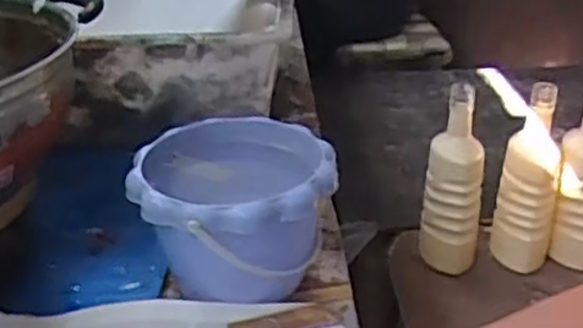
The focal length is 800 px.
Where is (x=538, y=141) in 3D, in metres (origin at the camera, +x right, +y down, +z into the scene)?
(0.344, -0.032, 1.121)

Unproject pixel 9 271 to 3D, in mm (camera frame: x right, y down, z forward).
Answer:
(-225, 85, 636)

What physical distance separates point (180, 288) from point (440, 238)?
0.571 meters

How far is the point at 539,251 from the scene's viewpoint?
1.154m

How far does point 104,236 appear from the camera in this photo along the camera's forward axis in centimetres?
73.8

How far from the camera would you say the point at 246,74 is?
2.795 ft

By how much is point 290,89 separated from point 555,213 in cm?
41.0

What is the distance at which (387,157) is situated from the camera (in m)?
1.584

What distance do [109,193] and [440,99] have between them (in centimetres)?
115.3

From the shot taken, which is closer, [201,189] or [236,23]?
[201,189]

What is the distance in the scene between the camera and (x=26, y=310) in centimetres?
62.2

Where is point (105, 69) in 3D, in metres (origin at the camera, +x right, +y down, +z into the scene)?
(-0.196, -0.100, 0.840)

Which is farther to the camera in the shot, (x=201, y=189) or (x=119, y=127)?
(x=119, y=127)

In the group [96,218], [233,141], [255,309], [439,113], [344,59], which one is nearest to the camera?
[255,309]

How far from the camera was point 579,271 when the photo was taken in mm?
1165

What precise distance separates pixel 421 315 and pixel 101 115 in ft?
1.576

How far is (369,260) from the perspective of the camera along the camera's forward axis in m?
1.296

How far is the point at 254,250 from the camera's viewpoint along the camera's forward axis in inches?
22.48

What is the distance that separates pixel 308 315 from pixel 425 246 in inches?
22.84

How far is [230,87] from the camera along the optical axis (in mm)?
863

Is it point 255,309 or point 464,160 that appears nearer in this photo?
point 255,309

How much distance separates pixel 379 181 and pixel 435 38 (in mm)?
1298

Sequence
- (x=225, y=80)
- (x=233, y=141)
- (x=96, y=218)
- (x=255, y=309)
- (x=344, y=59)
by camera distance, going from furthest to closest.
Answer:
(x=344, y=59), (x=225, y=80), (x=96, y=218), (x=233, y=141), (x=255, y=309)
